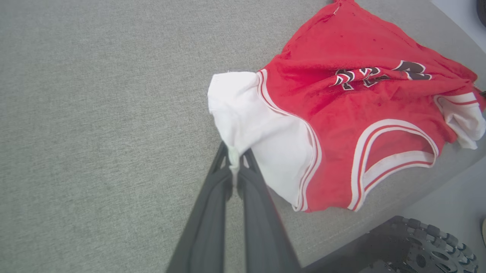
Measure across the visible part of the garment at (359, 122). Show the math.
True span ≈ 22.8 cm
Opposite edges: (298, 30), (393, 173)
Span in the image = √((393 − 298)² + (173 − 30)²) = 172 px
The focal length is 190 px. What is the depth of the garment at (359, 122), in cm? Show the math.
Distance from the camera = focal length × true span ÷ span in the image = 190 × 22.8 ÷ 172 = 25.2 cm
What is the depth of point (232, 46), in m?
0.248
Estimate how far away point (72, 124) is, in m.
0.179
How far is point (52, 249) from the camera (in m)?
0.143
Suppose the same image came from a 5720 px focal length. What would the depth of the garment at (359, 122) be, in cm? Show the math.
Distance from the camera = focal length × true span ÷ span in the image = 5720 × 22.8 ÷ 172 = 758.2 cm
